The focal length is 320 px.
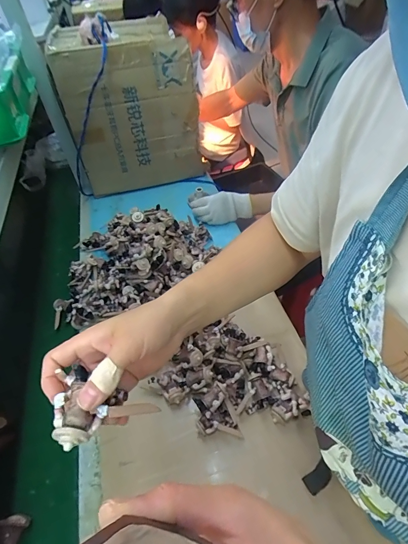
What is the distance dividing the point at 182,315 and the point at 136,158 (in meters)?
0.834

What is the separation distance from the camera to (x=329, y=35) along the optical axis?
2.489 ft

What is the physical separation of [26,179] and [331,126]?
114.0 cm

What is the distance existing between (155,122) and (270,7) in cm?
40.5

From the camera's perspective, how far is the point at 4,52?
0.585 metres

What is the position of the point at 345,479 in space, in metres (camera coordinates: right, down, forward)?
(0.142, 0.209, 0.325)

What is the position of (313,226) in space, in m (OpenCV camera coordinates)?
(0.113, -0.047, 0.332)

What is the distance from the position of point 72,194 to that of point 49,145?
18.6 cm

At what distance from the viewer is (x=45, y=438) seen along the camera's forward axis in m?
0.590

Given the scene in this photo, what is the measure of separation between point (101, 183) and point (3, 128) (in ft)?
1.806

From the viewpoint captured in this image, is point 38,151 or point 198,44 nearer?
point 38,151

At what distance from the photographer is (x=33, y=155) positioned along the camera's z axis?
1.169 meters

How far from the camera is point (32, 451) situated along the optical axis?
1.867 feet

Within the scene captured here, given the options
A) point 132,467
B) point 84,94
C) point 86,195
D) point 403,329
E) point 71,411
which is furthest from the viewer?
point 86,195

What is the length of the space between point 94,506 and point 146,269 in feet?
1.362

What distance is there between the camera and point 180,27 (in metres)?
1.224

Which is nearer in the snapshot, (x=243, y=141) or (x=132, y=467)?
(x=132, y=467)

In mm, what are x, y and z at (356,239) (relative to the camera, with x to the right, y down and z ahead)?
(116, -25, 246)

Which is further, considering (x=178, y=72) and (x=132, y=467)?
(x=178, y=72)

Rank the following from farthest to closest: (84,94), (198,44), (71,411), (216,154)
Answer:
1. (216,154)
2. (198,44)
3. (84,94)
4. (71,411)

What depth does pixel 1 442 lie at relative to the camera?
55.9 cm

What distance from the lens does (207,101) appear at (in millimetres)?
1107

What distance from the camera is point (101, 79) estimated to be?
33.63 inches
